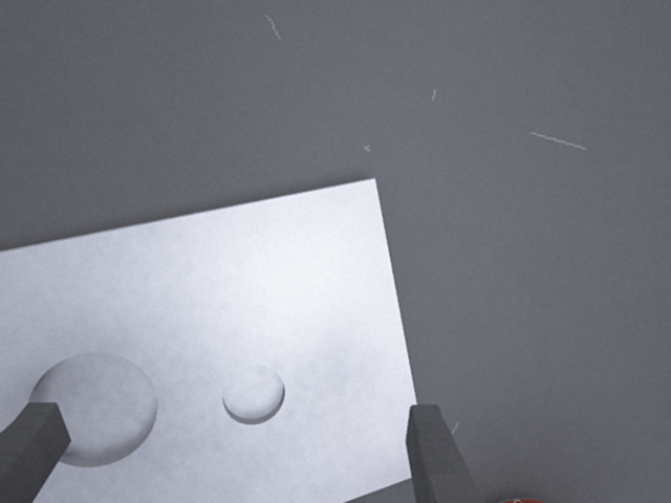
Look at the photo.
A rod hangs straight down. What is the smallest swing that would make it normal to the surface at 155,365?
0°
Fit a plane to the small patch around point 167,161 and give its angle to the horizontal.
0°
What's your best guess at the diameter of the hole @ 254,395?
0.8 inches
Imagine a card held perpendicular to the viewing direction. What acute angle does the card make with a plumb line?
75°
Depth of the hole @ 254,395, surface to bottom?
0.2 inches
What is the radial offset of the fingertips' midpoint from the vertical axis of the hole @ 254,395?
0.3 inches
